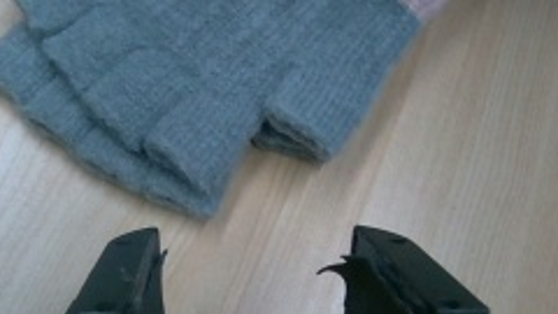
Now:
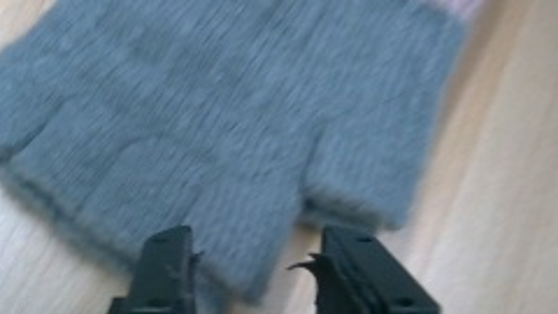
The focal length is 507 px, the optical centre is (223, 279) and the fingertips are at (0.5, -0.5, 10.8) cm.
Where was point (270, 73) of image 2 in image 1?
[257, 18]
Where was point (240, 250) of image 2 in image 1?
[200, 147]
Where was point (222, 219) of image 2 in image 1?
[191, 122]
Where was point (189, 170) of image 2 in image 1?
[176, 80]
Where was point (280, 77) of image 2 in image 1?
[264, 24]
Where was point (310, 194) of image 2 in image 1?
[266, 114]
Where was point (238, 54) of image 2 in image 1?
out of view
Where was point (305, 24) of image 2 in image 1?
out of view
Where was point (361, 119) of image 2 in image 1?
[321, 70]
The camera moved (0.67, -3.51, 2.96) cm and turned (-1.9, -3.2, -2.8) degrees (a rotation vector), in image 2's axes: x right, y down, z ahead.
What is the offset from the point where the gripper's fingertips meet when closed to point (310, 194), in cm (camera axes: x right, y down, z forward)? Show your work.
In image 1: (266, 114)
Lens distortion: small
With the camera's turn undone = (266, 114) rotated by (1.9, 3.2, 2.8) degrees = (304, 97)
Disparity in y = 97 - 194 = -97 px
Pixels from centre = 97 - 279 = -182 px
Depth = (focal length * move down - pixels from centre * move ahead) / disparity = (507 * (-3.51) - (-182) * 2.96) / (-97) = (-1779.57 - (-538.72)) / (-97) = -1240.85 / (-97) = 12.8 cm
Right of the camera = (x - centre x) * depth / focal length = (310 - 223) * 12.8 / 507 = 2.2 cm
Down from the camera = (y - centre y) * depth / focal length = (194 - 279) * 12.8 / 507 = -2.1 cm
Offset = (right, down, depth) - fingertips = (2.2, -2.1, 12.8) - (0.5, -0.5, 10.8) = (1.7, -1.6, 2.0) cm
Between the fingers? no
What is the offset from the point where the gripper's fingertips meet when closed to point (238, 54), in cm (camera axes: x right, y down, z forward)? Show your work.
In image 1: out of view, so can't triangulate
Depth by eye ≈ 14.6 cm
Right of the camera = (x - centre x) * depth / focal length = (238 - 223) * 14.6 / 507 = 0.4 cm
Down from the camera = (y - centre y) * depth / focal length = (54 - 279) * 14.6 / 507 = -6.5 cm
Offset = (right, down, depth) - fingertips = (0.4, -6.5, 14.6) - (0.5, -0.5, 10.8) = (-0.1, -6.0, 3.8) cm
Between the fingers? no
